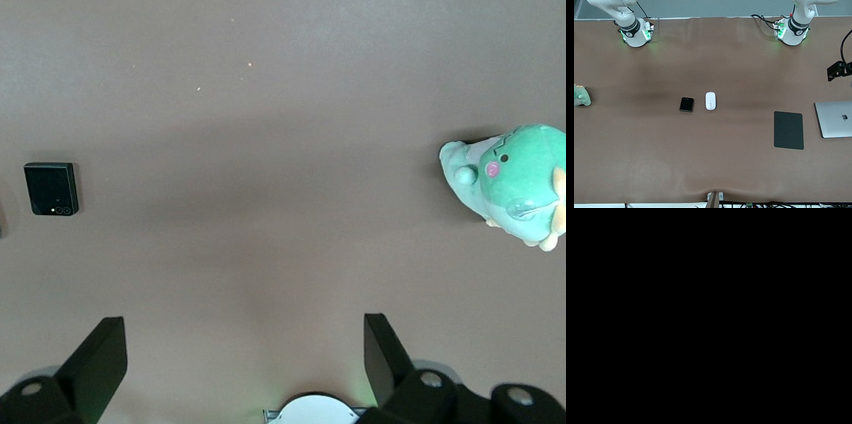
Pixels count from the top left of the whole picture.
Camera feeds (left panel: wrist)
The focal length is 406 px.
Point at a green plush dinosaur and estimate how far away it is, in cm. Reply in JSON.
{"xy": [519, 182], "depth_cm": 40.1}
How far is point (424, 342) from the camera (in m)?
0.654
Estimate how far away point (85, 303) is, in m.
0.699
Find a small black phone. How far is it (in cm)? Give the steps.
Position in the image: (51, 188)
Edge pixels: (28, 189), (75, 189)
Span in the image = 75 - 28 = 47 px
True span ≈ 7.6 cm
Distance from the camera = focal length · true span / span in the image = 406 · 7.6 / 47 = 65.7 cm
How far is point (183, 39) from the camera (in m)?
0.559
